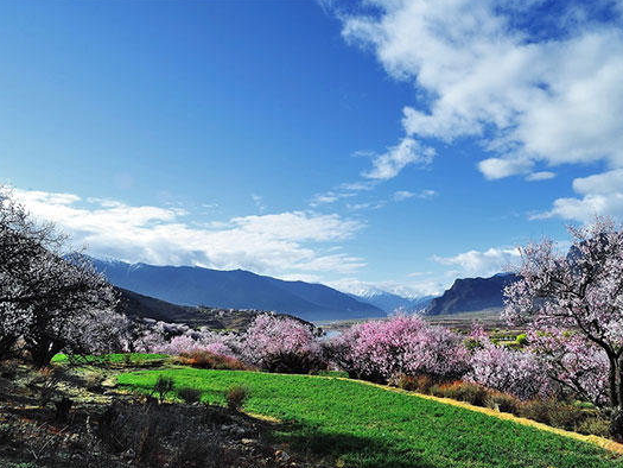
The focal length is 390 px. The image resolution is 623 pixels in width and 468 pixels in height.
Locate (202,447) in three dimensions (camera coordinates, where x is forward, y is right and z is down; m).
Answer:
(8.88, -2.44, 4.79)

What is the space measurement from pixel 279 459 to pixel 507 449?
24.7 ft

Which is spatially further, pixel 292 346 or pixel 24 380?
pixel 292 346

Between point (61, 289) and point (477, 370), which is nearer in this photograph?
point (61, 289)

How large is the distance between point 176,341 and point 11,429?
147 ft

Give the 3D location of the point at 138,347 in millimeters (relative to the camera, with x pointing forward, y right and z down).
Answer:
(50445, -21908, 14400)

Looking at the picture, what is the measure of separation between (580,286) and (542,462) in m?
9.00

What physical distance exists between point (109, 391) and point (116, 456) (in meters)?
13.0

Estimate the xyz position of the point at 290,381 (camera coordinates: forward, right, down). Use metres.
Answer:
(24.34, -1.29, 9.18)

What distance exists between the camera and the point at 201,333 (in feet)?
229

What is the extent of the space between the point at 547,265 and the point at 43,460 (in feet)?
64.0

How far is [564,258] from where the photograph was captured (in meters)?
17.9

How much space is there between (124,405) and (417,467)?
10717mm

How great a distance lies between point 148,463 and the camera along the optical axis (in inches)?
323

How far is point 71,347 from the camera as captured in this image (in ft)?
54.1

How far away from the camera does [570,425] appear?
59.2 ft

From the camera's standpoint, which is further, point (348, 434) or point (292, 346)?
point (292, 346)

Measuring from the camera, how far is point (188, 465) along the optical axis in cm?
846

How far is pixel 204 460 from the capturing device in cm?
862

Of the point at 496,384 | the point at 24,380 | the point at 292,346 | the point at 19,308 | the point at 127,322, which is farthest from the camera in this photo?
the point at 127,322

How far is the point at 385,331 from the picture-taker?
101ft

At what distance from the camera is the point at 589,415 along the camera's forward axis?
19434 millimetres

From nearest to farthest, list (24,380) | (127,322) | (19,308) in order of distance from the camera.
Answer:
(19,308) → (24,380) → (127,322)
